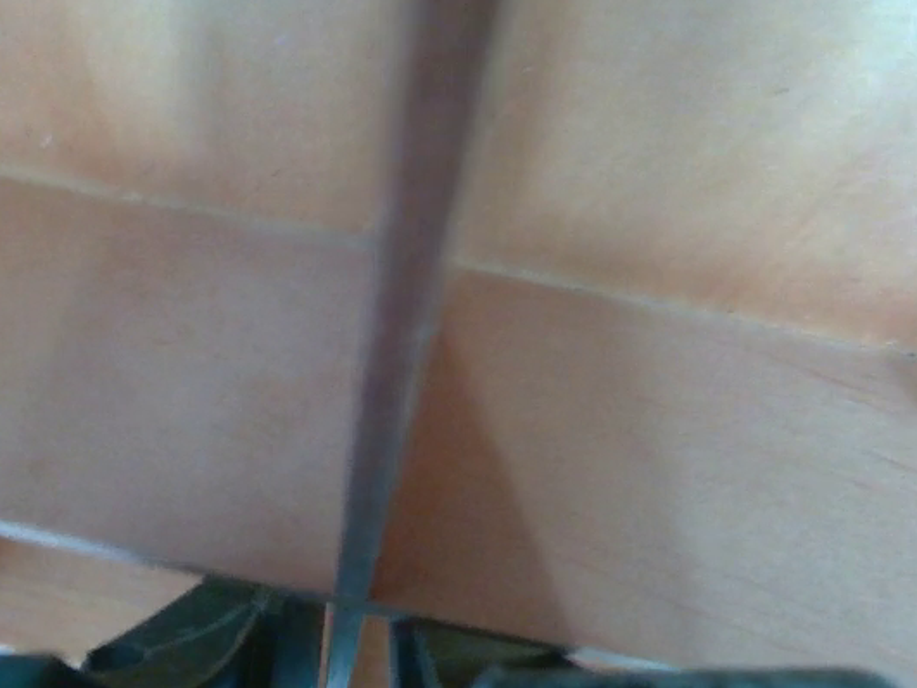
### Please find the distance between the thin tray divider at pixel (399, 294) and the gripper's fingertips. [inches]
2.9 in

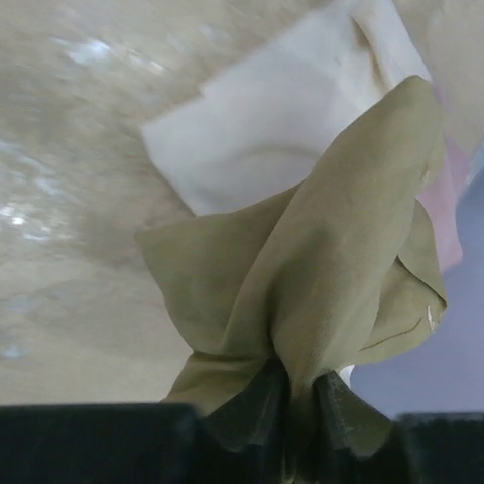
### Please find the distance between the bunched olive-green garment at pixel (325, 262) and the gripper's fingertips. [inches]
1.7 in

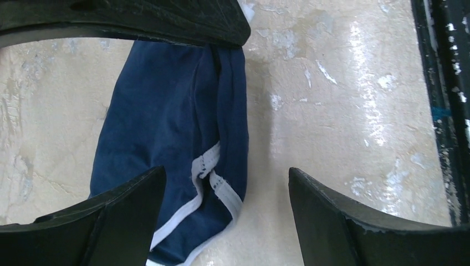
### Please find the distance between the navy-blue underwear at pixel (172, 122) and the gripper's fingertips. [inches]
2.7 in

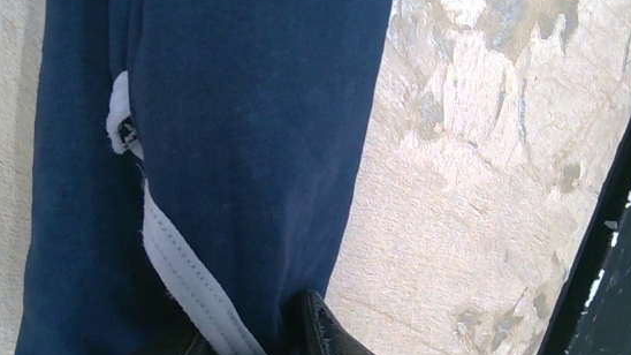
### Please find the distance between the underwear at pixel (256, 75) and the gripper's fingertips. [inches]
2.7 in

